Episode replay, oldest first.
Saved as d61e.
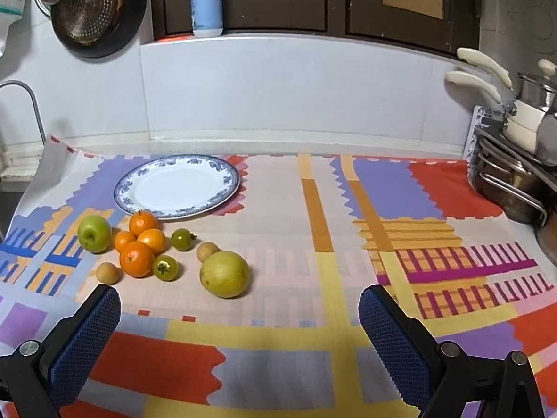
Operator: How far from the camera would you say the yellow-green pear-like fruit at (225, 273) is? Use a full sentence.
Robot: The yellow-green pear-like fruit at (225, 273) sits 27.7 centimeters from the camera.
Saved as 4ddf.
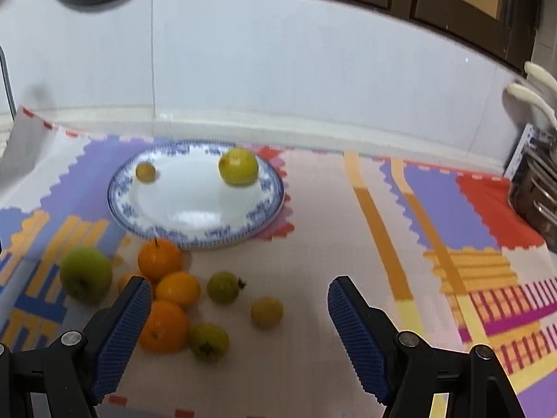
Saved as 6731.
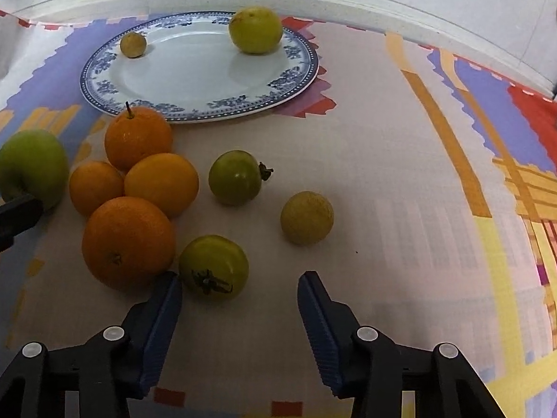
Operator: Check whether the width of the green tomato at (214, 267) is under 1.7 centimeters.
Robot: no
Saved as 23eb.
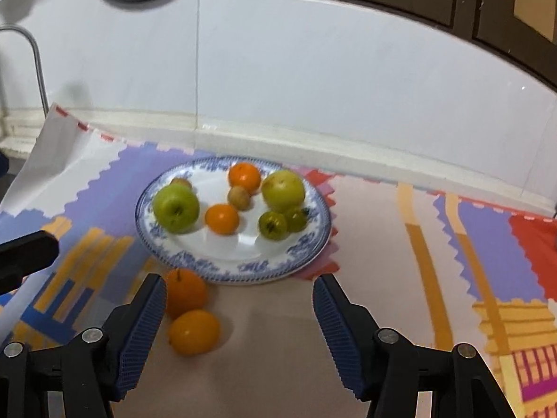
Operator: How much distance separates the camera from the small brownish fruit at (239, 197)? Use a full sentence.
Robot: The depth of the small brownish fruit at (239, 197) is 32.3 centimeters.
